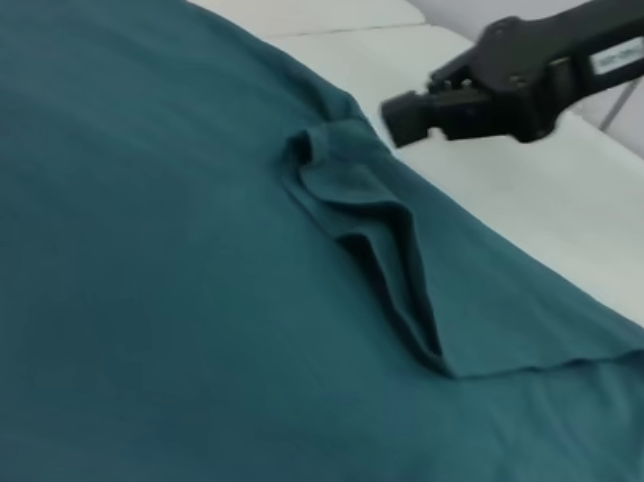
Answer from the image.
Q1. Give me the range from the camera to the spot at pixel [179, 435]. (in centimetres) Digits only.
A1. 31.7

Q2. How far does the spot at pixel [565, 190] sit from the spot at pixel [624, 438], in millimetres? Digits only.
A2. 261

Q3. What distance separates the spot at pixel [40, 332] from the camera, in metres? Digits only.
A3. 0.328

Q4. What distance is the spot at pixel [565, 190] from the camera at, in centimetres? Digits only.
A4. 65.6

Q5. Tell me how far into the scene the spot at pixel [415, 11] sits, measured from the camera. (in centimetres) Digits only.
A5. 84.8

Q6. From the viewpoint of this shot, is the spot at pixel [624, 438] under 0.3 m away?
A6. no

